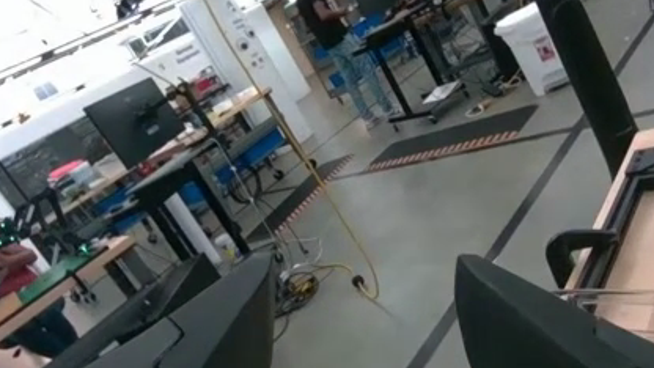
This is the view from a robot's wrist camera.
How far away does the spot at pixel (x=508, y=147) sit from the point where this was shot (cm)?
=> approximately 332.7cm
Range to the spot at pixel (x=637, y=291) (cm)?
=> approximately 51.4cm
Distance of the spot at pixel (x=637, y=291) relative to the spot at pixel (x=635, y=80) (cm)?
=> approximately 311.9cm
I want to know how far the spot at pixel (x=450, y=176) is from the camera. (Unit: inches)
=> approximately 132.9in
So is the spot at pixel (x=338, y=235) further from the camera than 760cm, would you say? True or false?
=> false
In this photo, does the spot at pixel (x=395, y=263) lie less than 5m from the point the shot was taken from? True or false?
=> true
